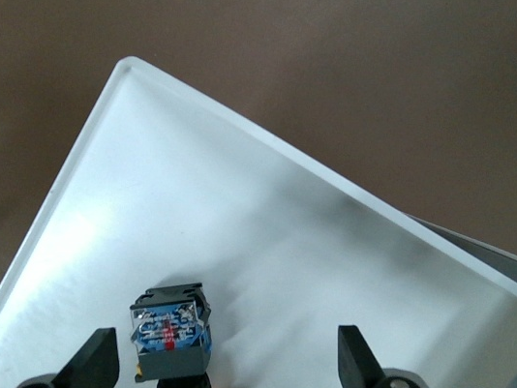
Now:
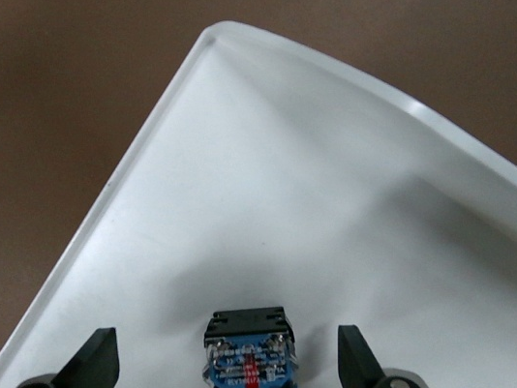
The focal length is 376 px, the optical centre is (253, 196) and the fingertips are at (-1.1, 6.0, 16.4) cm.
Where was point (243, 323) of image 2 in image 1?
[164, 297]
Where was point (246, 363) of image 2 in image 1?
[163, 327]
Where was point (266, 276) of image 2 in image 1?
[186, 258]
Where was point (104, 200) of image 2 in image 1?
[50, 204]
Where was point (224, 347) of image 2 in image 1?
[146, 315]
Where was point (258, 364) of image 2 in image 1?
[172, 327]
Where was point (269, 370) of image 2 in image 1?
[181, 331]
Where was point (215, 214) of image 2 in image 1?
[142, 209]
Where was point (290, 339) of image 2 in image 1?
[200, 306]
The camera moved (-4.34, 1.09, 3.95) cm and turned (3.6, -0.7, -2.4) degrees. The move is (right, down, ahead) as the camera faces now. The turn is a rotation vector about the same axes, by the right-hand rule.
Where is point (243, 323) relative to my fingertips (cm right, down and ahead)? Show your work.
In image 1: (164, 297)
Lens distortion: small
Corrected for the turn = (164, 297) rotated by (-3.6, 0.7, 2.4) degrees = (162, 319)
Shift in x = 162 − 243 = -81 px
Pixels from centre = 162 − 253 = -91 px
Depth = (focal length × move right − pixels from centre × move ahead) / shift = (376 × (-4.34) − (-91) × 3.95) / (-81) = (-1631.84 − (-359.45)) / (-81) = -1272.39 / (-81) = 15.7 cm
Right of the camera = (x − centre x) × depth / focal length = (243 − 253) × 15.7 / 376 = -0.4 cm
Down from the camera = (y − centre y) × depth / focal length = (323 − 196) × 15.7 / 376 = 5.3 cm
From the fingertips = (right, down, depth) − fingertips = (-0.4, 5.3, 15.7) − (-1.1, 6.0, 16.4) = (0.7, -0.7, -0.7) cm
Between the fingers? yes
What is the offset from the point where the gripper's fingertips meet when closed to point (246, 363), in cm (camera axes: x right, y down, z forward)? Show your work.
In image 1: (163, 327)
Lens distortion: small
Corrected for the turn = (163, 327) rotated by (-3.6, 0.7, 2.4) degrees = (160, 350)
Shift in x = 160 − 246 = -86 px
Pixels from centre = 160 − 253 = -93 px
Depth = (focal length × move right − pixels from centre × move ahead) / shift = (376 × (-4.34) − (-93) × 3.95) / (-86) = (-1631.84 − (-367.35)) / (-86) = -1264.49 / (-86) = 14.7 cm
Right of the camera = (x − centre x) × depth / focal length = (246 − 253) × 14.7 / 376 = -0.3 cm
Down from the camera = (y − centre y) × depth / focal length = (363 − 196) × 14.7 / 376 = 6.5 cm
From the fingertips = (right, down, depth) − fingertips = (-0.3, 6.5, 14.7) − (-1.1, 6.0, 16.4) = (0.8, 0.5, -1.7) cm
Between the fingers? yes
